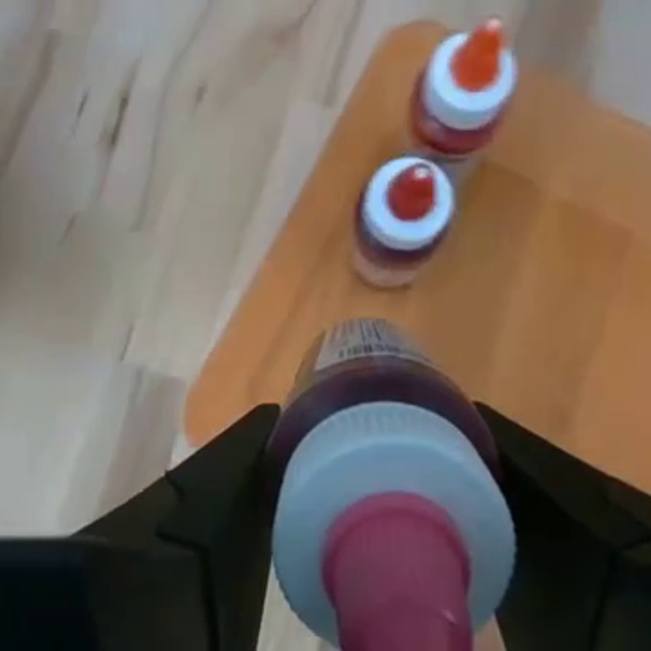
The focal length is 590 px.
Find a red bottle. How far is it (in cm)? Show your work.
Location: (467, 82)
Edge pixels: (422, 73), (501, 113)
Size in pixels = √((501 − 422)² + (113 − 73)²) = 89 px
Actual size ≈ 2.9 cm
Depth = focal length × actual size ÷ size in pixels = 590 × 2.9 ÷ 89 = 19.2 cm
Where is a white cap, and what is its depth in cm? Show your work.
Location: (402, 234)
Edge pixels: (374, 237), (441, 170)
Size in pixels = √((441 − 374)² + (237 − 170)²) = 95 px
Actual size ≈ 2.9 cm
Depth = focal length × actual size ÷ size in pixels = 590 × 2.9 ÷ 95 = 18.0 cm
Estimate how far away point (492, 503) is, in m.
0.06
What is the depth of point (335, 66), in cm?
29.1
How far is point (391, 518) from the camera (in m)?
0.06
